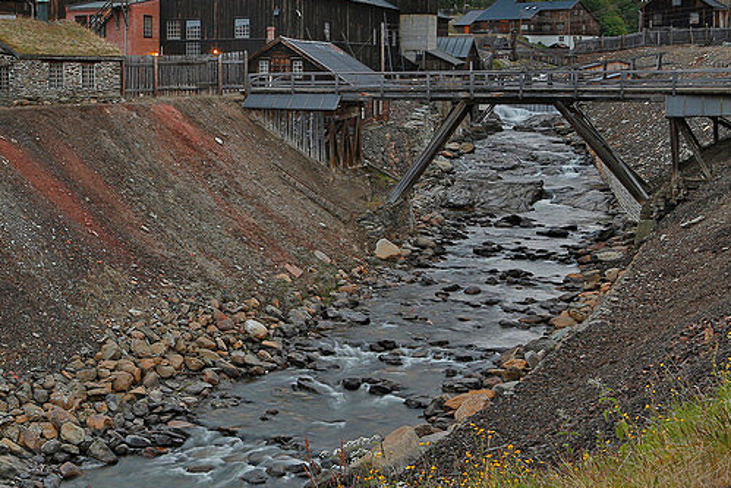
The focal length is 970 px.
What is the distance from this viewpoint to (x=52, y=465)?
1878cm

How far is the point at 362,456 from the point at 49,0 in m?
56.9

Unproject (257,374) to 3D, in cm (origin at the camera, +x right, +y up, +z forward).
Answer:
(-283, -338, 2518)

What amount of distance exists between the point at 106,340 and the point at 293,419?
5639 mm

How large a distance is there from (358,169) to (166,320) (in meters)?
23.6

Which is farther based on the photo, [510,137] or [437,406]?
[510,137]

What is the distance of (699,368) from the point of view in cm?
1421

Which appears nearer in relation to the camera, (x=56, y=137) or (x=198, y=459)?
(x=198, y=459)

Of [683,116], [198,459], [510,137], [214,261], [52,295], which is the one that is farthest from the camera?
[510,137]

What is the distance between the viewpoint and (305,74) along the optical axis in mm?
48245

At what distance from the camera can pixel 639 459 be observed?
9.92 m

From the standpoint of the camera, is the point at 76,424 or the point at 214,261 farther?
the point at 214,261

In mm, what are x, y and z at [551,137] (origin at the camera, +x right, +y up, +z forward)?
(13378, 7954, 74907)

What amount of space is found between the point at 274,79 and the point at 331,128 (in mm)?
4525

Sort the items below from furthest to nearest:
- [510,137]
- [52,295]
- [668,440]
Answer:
[510,137] > [52,295] > [668,440]

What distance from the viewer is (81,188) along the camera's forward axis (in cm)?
3174

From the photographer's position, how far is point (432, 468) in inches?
555

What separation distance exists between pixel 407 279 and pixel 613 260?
24.0 feet

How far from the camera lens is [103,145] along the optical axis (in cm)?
3529

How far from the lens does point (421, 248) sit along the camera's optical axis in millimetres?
40594

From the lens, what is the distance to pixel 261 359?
26.0 m

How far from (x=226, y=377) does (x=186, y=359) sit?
115cm

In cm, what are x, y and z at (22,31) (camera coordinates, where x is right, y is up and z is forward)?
(-1923, 1201, 5213)
